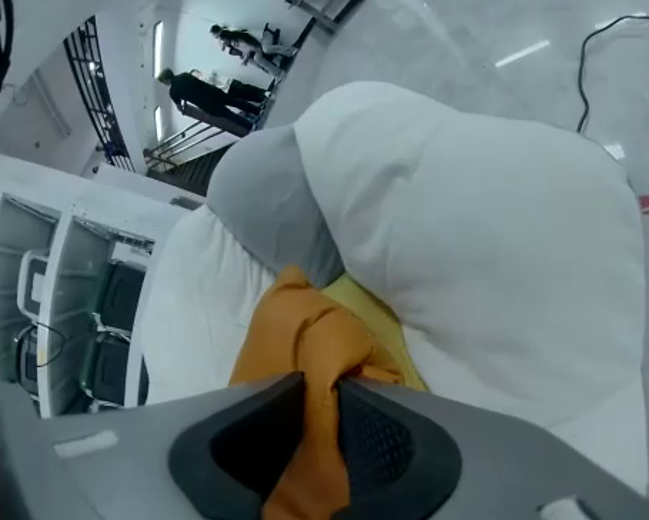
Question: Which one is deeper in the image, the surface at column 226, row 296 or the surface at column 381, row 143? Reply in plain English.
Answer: The surface at column 226, row 296 is more distant.

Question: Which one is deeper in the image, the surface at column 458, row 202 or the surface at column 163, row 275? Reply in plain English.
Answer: The surface at column 163, row 275 is more distant.

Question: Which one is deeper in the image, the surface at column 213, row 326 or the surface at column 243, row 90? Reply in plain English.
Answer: The surface at column 243, row 90 is more distant.

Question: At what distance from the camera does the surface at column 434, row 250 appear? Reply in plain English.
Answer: Its depth is about 15.3 cm.

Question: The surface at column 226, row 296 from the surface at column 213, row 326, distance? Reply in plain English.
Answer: I'd say 7.7 cm.

